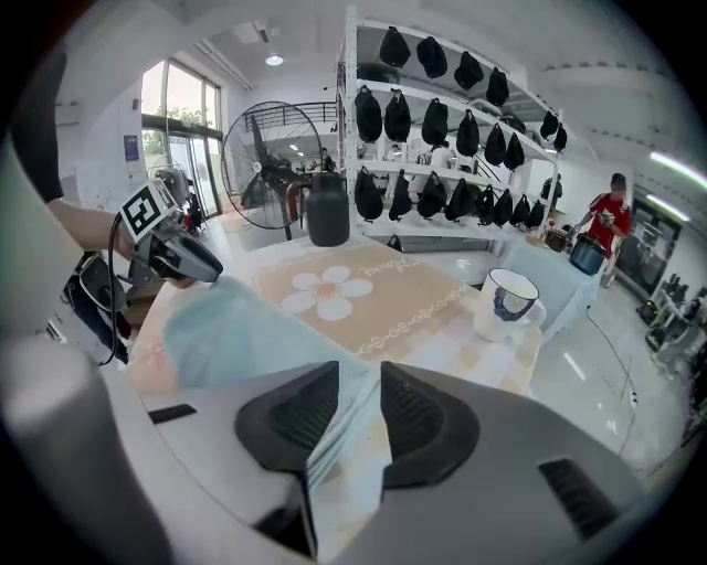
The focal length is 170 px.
The surface at (291, 129) nearer to the lens than the surface at (495, 350)? Reply YES or NO.
NO
I'd like the distance from the camera to the surface at (380, 228). I need it in mm. A rough figure will do. Number only.
962
How far does the surface at (450, 315) lie from the point of view of this shot? I need it in mm. A rough figure will do. Number only.
264
Range to the surface at (320, 258)? I need it in mm. A rough figure will do. Number only.
447
What distance is the surface at (259, 167) from the camera at? I need it in mm. A rough figure will do. Number only.
772
What distance separates the surface at (446, 384) from the camera? I need it in mm. A rough figure will do. Number only.
68
